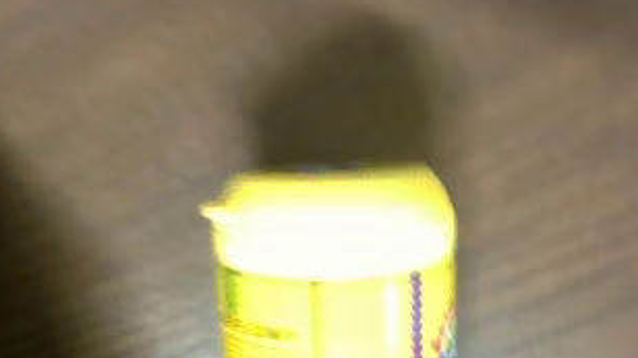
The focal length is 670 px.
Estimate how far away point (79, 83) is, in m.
0.20
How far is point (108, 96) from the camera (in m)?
0.20
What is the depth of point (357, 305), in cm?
14.0
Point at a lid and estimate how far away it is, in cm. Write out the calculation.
Position in the image: (340, 224)
Endpoints: (215, 229), (455, 219)
Apparent size = sqrt((455 - 215)^2 + (229 - 219)^2) = 240 px
Actual size ≈ 5.4 cm
Depth = focal length * actual size / apparent size = 670 * 5.4 / 240 = 15.1 cm
